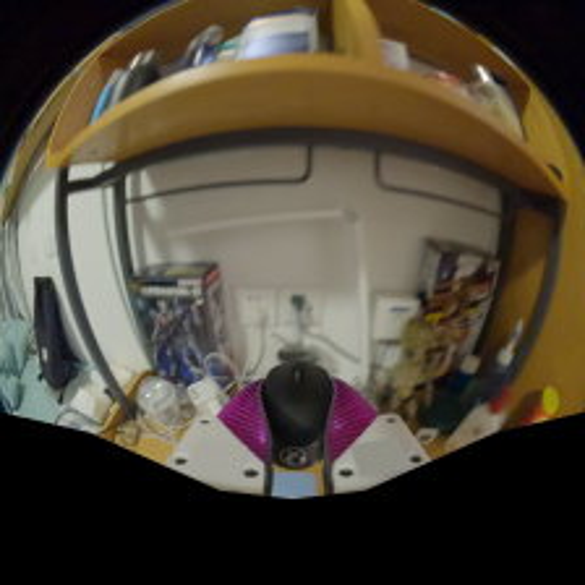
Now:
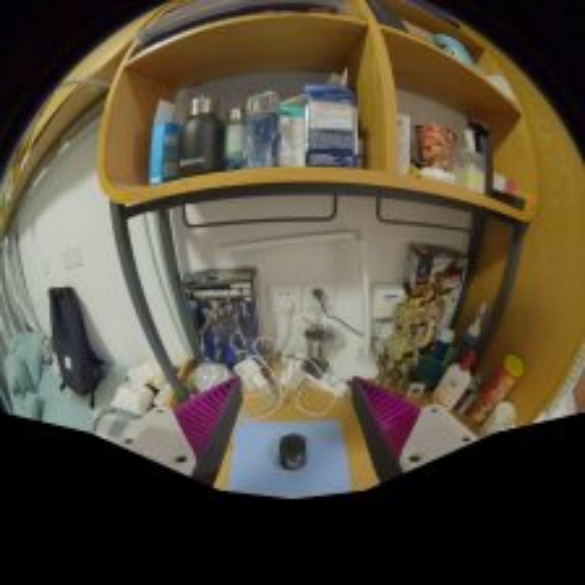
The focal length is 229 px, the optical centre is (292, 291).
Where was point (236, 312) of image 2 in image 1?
[186, 317]
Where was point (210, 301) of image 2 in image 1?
[157, 301]
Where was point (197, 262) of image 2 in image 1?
[153, 254]
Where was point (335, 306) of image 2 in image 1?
[322, 321]
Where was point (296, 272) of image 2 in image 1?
[269, 271]
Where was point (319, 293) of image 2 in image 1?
[300, 301]
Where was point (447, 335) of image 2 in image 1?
[471, 363]
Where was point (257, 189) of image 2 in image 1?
[200, 143]
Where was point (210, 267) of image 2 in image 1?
[166, 261]
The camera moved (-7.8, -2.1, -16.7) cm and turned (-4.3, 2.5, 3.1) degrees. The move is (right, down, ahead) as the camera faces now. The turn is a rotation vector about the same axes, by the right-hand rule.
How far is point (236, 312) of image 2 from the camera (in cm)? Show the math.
Same point in image 1: (186, 317)
Lens distortion: too large to triangulate
Estimated depth ≈ 57.2 cm
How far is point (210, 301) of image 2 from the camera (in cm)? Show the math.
Same point in image 1: (157, 301)
Lens distortion: too large to triangulate
Estimated depth ≈ 55.6 cm
